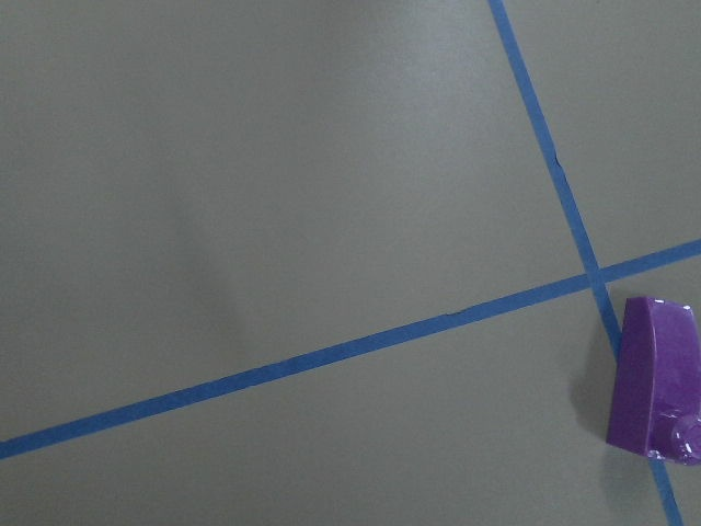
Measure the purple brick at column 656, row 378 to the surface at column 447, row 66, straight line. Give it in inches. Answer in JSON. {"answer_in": 9.4}
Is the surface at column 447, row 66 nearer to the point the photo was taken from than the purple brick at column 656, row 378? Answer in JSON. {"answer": false}
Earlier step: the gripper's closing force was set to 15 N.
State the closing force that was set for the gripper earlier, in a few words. 15 N
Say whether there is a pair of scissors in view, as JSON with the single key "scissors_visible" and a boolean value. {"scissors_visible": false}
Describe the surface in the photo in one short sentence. It is a plain grey surface marked with crossing blue lines.
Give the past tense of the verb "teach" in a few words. Taught
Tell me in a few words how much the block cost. Can't tell from the photo.
